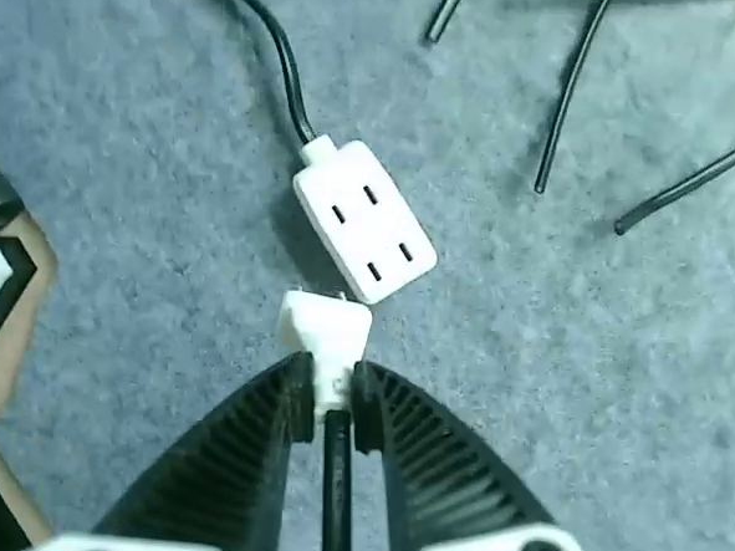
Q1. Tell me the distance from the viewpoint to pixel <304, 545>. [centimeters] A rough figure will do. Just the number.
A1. 20

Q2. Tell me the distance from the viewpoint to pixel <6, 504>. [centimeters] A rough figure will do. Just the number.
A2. 19

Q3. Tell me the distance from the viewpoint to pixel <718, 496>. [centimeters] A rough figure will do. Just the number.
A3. 21

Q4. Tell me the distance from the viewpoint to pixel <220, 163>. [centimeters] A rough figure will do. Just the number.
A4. 20

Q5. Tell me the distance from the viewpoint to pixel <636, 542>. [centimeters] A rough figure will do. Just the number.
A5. 21

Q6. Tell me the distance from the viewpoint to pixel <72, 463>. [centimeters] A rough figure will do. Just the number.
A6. 19

